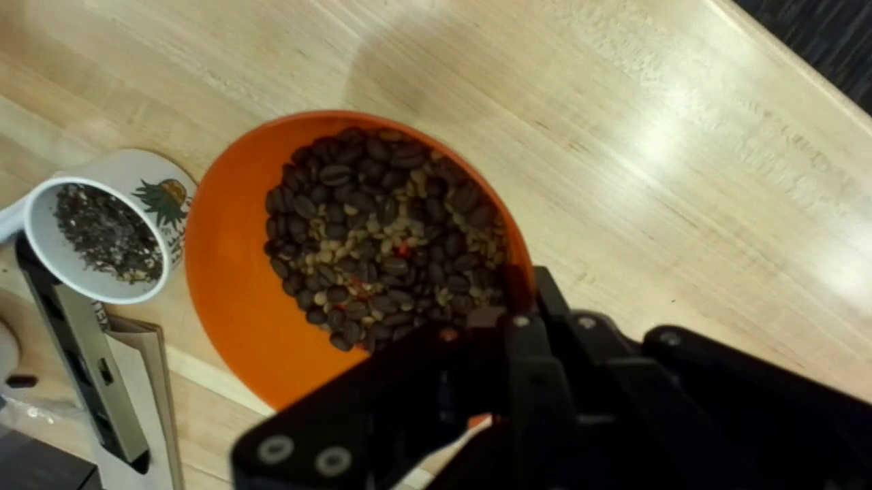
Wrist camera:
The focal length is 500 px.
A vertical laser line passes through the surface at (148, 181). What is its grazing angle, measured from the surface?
4 degrees
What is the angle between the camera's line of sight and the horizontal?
60 degrees
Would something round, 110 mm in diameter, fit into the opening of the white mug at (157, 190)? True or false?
false
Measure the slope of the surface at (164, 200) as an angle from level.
86 degrees
